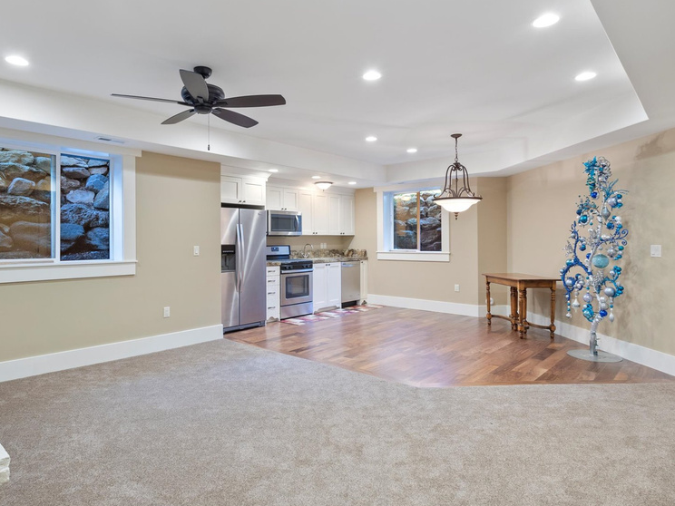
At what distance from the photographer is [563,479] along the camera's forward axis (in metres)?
2.44

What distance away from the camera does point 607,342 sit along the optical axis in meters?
5.13

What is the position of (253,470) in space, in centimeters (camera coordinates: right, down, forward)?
(-46, 118, 241)

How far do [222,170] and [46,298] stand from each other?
2.68 metres

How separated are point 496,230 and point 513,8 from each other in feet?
16.3

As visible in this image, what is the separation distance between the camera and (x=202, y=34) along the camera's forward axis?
2757mm

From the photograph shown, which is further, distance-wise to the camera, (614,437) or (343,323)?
(343,323)

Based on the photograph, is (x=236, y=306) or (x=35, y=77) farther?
(x=236, y=306)

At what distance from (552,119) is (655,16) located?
2923 mm

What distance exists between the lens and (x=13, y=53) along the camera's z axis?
9.55 ft

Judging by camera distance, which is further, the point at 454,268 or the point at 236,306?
the point at 454,268

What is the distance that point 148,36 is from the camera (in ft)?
8.99

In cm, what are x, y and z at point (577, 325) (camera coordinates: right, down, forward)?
(288, 88, 565)

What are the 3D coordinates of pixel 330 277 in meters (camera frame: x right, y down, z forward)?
(-0.15, 0.42, 7.80)

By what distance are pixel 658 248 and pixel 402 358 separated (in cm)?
264

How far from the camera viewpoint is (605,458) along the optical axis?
2.68 m

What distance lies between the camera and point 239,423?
299 cm

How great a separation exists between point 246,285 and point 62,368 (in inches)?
98.3

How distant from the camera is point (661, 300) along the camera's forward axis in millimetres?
4469

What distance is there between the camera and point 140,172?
15.4 feet

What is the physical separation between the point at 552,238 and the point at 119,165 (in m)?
5.43

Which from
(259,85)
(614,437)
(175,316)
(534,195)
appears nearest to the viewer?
(614,437)

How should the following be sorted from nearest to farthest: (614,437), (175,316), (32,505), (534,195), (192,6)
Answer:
(32,505) → (192,6) → (614,437) → (175,316) → (534,195)
